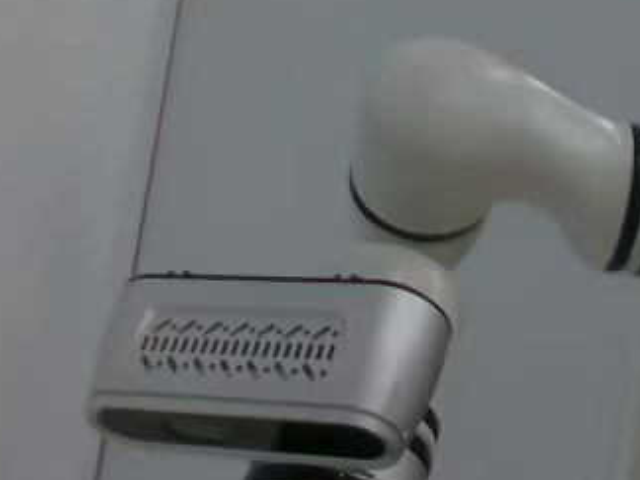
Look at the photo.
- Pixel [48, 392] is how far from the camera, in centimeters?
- Maybe 84.0 centimeters.
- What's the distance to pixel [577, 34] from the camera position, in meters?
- That's 0.851 meters.
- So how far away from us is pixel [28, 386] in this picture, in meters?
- 0.814 meters.
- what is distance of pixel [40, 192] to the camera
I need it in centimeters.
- 80.7 centimeters, roughly.
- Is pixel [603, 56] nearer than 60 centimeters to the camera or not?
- no
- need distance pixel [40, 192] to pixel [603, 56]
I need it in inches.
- About 15.7 inches, straight-line.
